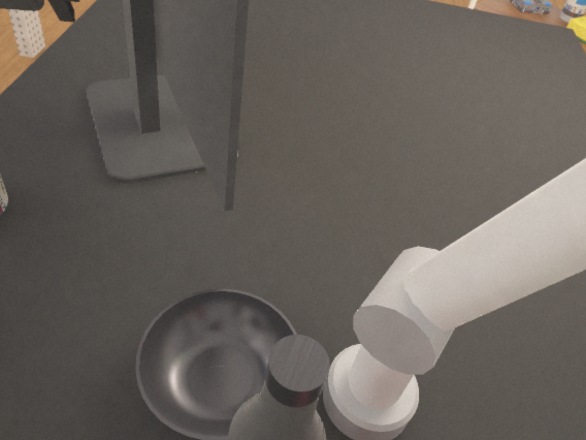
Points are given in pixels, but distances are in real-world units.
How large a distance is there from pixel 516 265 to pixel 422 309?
0.08 metres

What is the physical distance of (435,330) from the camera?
34.7 centimetres

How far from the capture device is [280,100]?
815 millimetres

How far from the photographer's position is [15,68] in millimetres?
1826

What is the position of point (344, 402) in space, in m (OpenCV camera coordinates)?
(0.044, 0.156, 0.453)

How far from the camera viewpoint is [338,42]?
38.27 inches

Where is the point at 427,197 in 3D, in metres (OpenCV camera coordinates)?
(0.182, -0.030, 0.704)

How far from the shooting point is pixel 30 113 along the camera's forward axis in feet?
2.35

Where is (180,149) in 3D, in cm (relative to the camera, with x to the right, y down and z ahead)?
(-14.8, -9.3, 68.9)

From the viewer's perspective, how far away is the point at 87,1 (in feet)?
7.31

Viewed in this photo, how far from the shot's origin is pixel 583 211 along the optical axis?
245 mm

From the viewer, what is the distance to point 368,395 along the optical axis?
0.44m

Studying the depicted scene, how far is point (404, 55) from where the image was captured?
973mm
